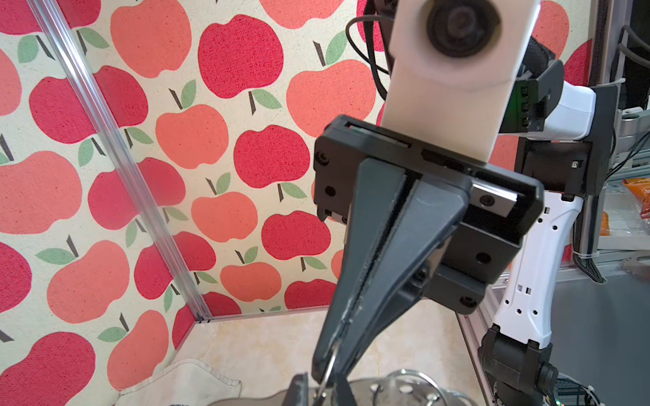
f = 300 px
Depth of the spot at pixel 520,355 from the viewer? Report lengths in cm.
About 41.4 centimeters
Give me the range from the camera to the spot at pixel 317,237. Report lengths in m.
About 0.781 meters
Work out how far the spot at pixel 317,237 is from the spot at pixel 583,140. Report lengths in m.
About 0.546 meters
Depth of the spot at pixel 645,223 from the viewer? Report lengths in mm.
About 698 millimeters
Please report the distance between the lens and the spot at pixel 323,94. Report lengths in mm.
About 638 millimeters
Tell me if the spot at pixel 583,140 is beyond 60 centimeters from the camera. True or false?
False
